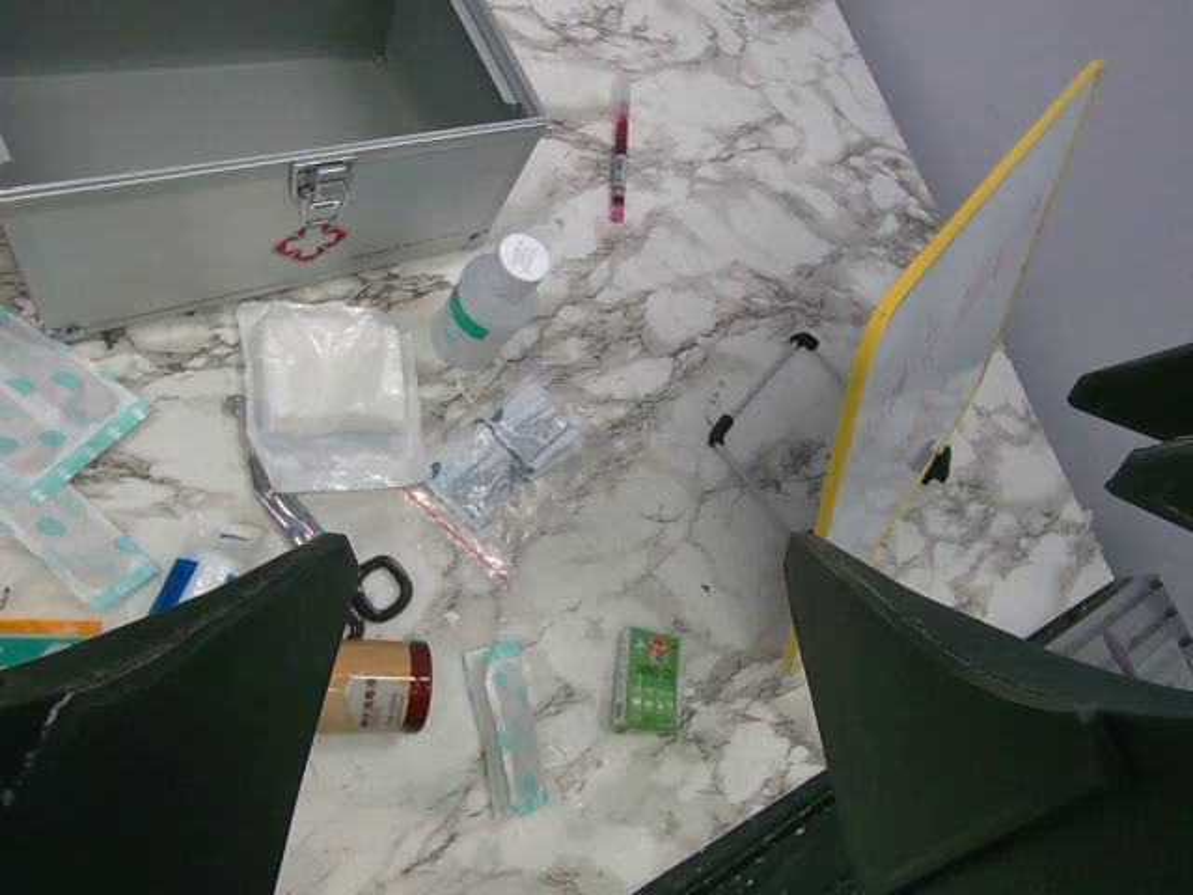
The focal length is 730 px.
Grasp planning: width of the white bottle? Around 4.3 cm.
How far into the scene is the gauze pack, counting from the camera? Around 40.1 cm.
